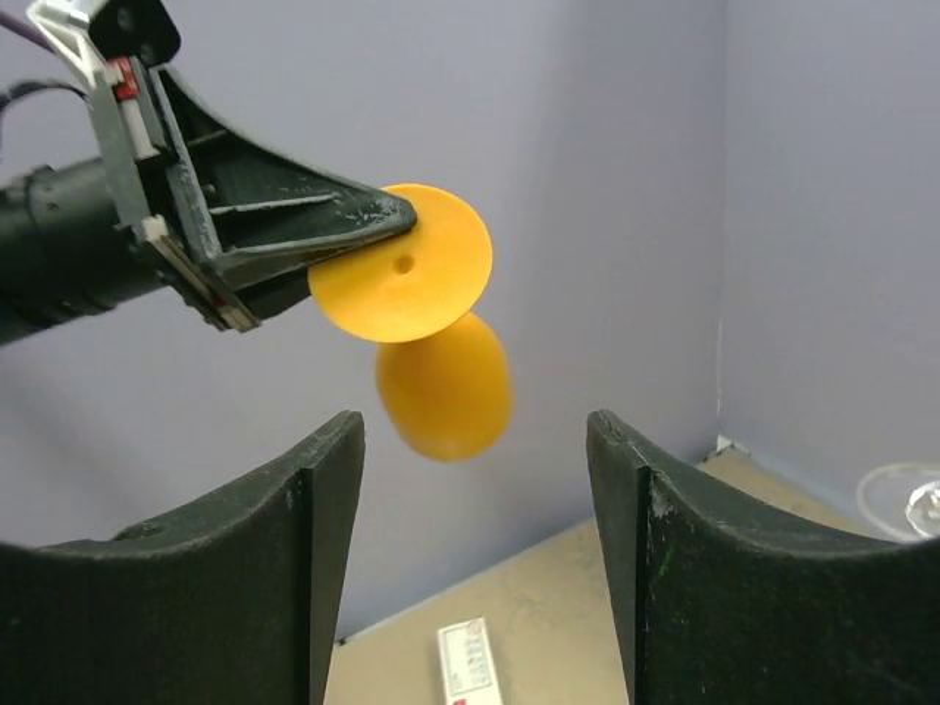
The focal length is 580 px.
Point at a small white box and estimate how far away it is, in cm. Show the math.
Pixel: (467, 669)
Edge pixels: (441, 667), (493, 660)
Size in pixels = √((493 − 441)² + (667 − 660)²) = 52 px
Actual size ≈ 5.6 cm
Distance from the camera = focal length × actual size ÷ size in pixels = 580 × 5.6 ÷ 52 = 62.5 cm
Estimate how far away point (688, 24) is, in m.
0.697
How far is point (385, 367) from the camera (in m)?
0.305
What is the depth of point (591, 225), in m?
0.731
